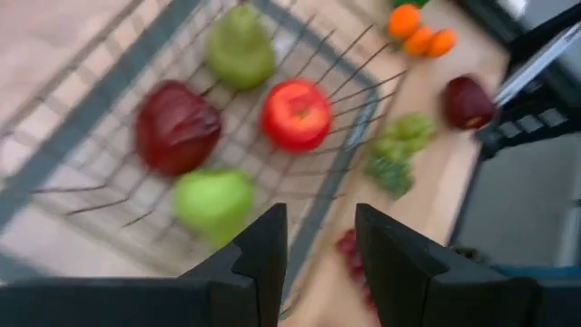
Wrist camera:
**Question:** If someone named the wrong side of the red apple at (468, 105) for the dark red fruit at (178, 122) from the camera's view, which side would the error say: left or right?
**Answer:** Right.

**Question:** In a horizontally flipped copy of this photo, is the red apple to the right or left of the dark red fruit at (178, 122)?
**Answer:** Left.

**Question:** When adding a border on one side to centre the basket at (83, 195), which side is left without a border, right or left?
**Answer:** Right.

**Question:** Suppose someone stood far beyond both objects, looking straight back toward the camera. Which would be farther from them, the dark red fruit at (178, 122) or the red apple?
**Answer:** The dark red fruit.

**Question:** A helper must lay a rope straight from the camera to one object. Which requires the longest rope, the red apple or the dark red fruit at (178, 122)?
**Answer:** The red apple.

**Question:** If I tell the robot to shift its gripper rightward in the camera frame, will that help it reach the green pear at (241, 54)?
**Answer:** No.

